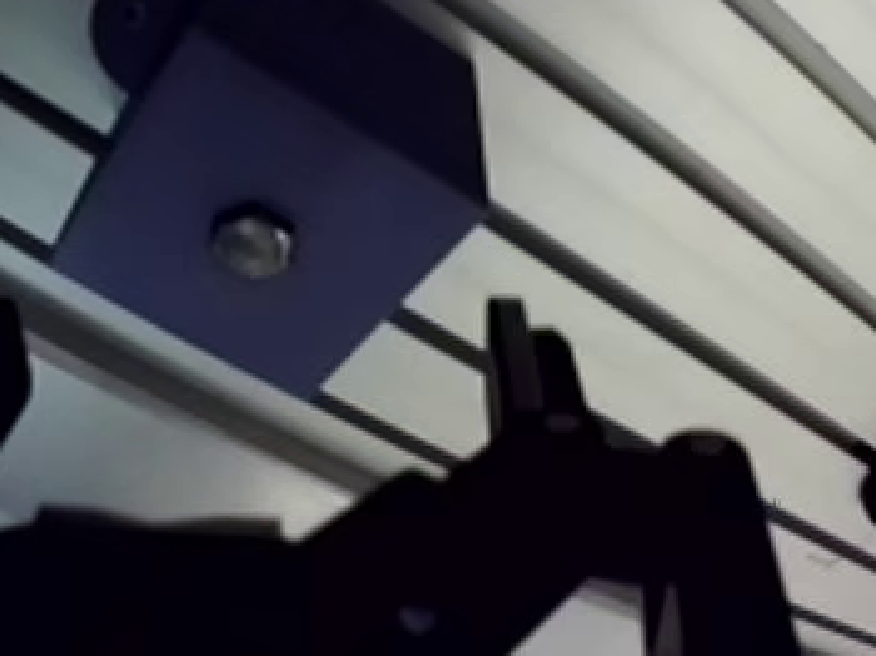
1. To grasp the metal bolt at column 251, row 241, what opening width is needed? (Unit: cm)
2 centimetres
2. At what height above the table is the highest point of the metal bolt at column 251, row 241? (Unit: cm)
7 centimetres
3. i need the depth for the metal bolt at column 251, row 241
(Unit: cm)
21 centimetres
